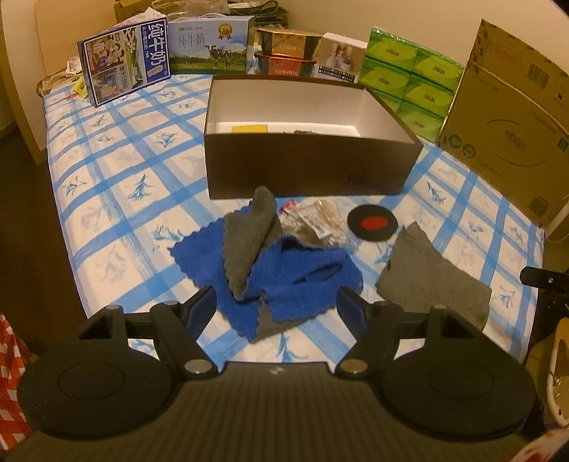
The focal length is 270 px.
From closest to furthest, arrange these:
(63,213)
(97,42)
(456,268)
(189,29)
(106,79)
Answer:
(456,268)
(63,213)
(97,42)
(106,79)
(189,29)

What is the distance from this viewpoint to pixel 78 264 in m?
0.308

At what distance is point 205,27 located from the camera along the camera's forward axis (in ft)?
2.112

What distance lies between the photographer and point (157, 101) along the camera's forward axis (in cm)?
62.3

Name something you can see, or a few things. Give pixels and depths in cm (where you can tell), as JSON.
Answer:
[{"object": "large cardboard box", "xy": [505, 132]}, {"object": "yellow sponge", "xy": [249, 128]}, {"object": "flat grey cloth", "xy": [430, 277], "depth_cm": 33.0}, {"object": "clear packet", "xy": [317, 222]}, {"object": "dark open box", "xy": [309, 171], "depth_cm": 38.7}, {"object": "blue towel", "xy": [306, 281], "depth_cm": 31.0}]

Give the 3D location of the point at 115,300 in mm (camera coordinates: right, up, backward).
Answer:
(-204, -96, -282)

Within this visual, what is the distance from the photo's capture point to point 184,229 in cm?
36.4

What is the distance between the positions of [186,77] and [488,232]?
3.158 ft

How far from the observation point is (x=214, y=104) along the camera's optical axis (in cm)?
49.8

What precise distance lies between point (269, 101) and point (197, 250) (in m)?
0.367

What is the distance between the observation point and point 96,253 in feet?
1.045

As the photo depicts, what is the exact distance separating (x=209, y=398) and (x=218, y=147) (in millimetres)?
322

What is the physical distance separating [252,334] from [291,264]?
3.73 inches

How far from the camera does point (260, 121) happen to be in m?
0.566

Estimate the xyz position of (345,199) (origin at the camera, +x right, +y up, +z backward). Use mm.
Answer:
(116, 45, -438)

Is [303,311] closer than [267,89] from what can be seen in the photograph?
Yes

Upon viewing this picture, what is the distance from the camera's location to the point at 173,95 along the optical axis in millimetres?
649

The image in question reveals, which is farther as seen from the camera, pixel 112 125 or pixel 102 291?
pixel 112 125
